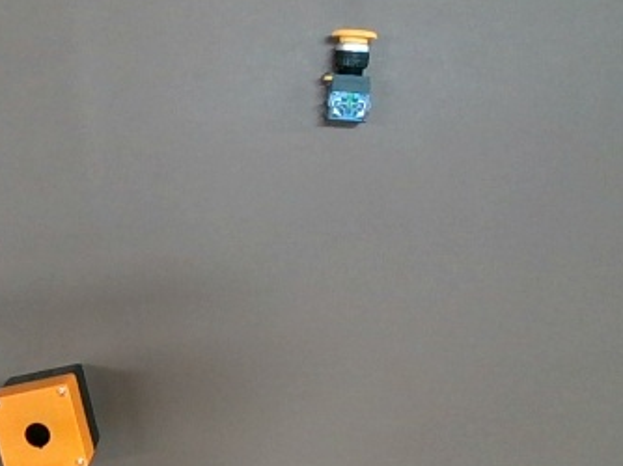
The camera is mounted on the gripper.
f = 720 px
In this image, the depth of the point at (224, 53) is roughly sixty-three centimetres.
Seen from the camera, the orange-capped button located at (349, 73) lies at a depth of sixty-two centimetres.
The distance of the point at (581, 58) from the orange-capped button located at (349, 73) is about twenty-one centimetres.
